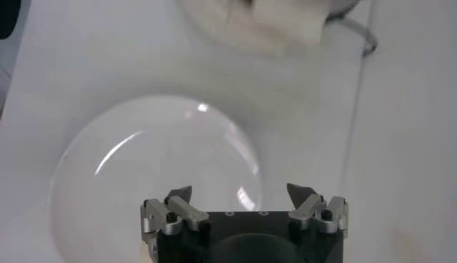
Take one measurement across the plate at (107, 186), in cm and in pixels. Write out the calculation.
Actual size ≈ 30.0 cm
Edge pixels: (50, 223), (241, 130)
Apparent size = √((241 − 50)² + (223 − 130)²) = 212 px
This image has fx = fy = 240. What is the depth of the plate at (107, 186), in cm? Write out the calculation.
Distance = focal length × actual size / apparent size = 240 × 30.0 / 212 = 34.0 cm
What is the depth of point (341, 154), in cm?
50.0
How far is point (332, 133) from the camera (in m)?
0.49
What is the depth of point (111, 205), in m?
0.35
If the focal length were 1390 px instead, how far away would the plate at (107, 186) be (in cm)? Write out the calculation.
Distance = focal length × actual size / apparent size = 1390 × 30.0 / 212 = 196.7 cm
